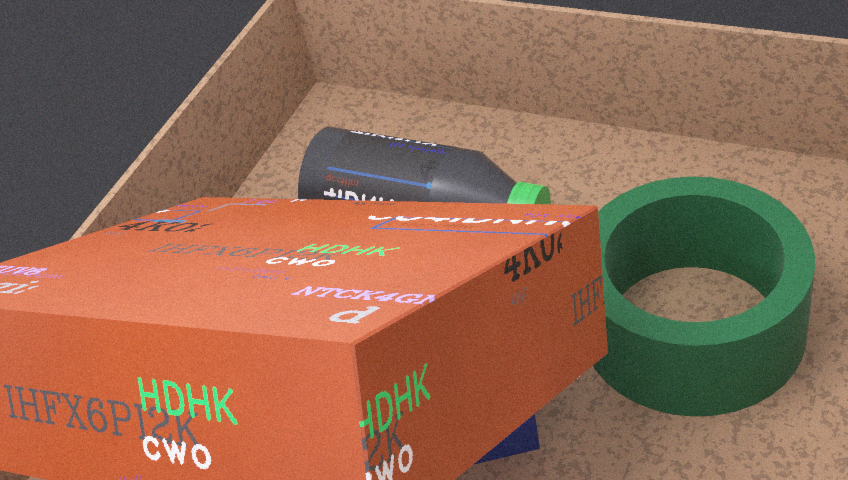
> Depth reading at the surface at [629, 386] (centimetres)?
52.3 centimeters
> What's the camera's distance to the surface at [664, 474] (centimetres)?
50.1 centimeters
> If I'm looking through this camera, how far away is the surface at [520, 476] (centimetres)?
51.0 centimeters
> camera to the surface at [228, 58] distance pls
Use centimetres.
63.8 centimeters
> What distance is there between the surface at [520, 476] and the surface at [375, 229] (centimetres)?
13.8 centimeters
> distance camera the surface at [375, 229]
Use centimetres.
44.2 centimeters
